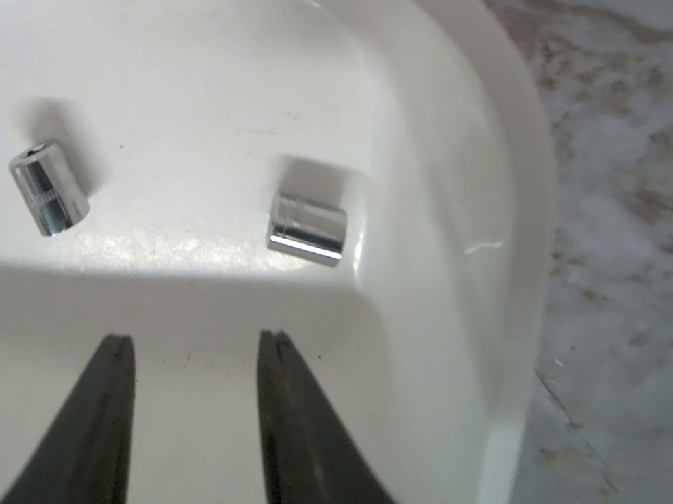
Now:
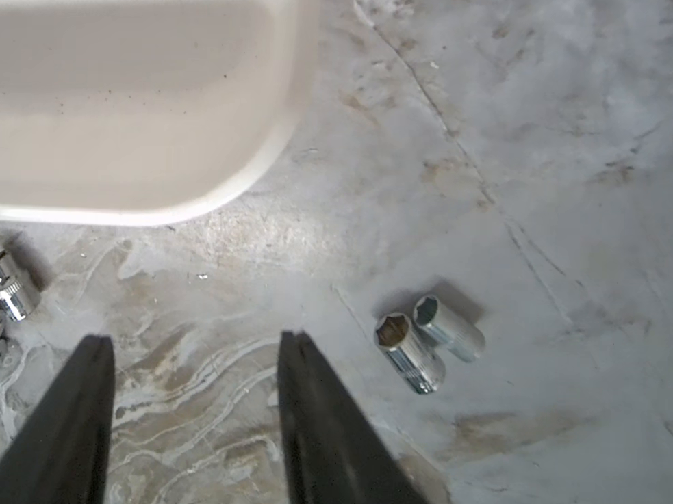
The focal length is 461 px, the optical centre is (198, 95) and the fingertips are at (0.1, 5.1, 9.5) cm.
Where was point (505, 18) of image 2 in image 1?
[645, 328]
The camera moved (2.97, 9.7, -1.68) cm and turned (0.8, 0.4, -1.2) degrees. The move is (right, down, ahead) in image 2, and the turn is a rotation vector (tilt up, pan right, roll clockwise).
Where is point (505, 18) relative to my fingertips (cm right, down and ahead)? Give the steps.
In image 1: (645, 328)
Lens distortion: small
With the camera's turn undone = (645, 328) rotated by (-0.8, -0.4, 1.2) degrees = (637, 344)
Parallax in y = 344 - 18 = 326 px
Pixels from centre = 344 - 95 = 249 px
Depth = (focal length × move down - pixels from centre × move ahead) / parallax = (461 × 9.7 - 249 × (-1.68)) / 326 = (4471.7 - (-418.32)) / 326 = 4890.02 / 326 = 15.0 cm
Right of the camera = (x - centre x) × depth / focal length = (505 - 198) × 15.0 / 461 = 10.0 cm
Down from the camera = (y - centre y) × depth / focal length = (18 - 95) × 15.0 / 461 = -2.5 cm
Offset = (right, down, depth) - fingertips = (10.0, -2.5, 15.0) - (0.1, 5.1, 9.5) = (9.9, -7.6, 5.5) cm
Would the fingertips close on that exact spot? no
